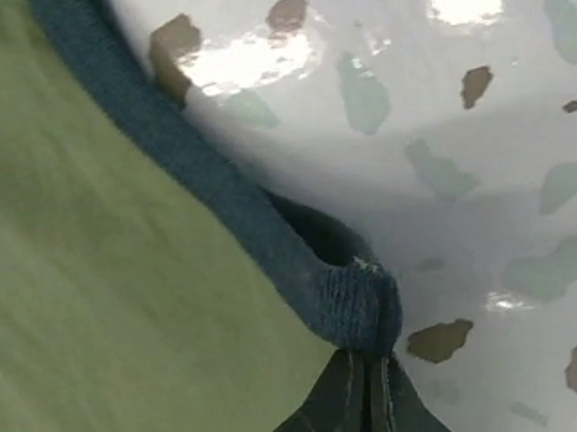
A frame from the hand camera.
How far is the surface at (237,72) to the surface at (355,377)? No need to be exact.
~92 millimetres

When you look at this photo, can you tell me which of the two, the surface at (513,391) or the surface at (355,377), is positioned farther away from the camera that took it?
the surface at (513,391)

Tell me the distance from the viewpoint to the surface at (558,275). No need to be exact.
~169 millimetres

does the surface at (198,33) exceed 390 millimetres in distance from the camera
no

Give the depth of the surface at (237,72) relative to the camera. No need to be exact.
~184 millimetres

